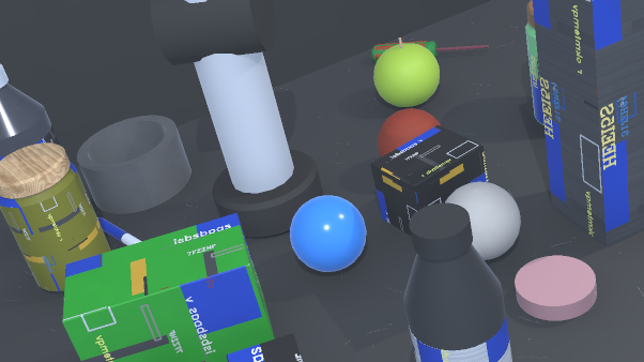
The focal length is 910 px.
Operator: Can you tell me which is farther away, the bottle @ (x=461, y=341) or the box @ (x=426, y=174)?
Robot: the box
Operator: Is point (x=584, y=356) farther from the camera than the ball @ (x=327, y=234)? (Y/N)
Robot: N
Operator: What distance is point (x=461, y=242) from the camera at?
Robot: 0.446 m
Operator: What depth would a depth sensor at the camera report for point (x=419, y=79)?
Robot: 0.849 m
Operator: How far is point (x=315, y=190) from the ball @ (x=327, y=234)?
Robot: 0.102 m
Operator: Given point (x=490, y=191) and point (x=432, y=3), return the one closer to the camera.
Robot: point (x=490, y=191)
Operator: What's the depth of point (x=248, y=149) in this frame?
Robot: 0.725 m
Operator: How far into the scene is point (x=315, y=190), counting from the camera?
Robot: 0.756 m
